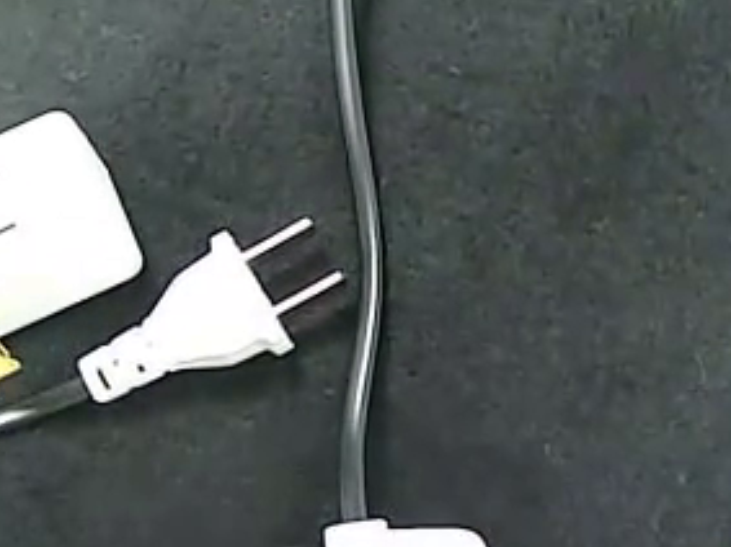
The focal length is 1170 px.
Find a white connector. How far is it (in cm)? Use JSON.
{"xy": [218, 321], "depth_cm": 22.0}
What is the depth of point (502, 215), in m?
0.24
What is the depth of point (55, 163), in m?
0.22
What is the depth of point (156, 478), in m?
0.23
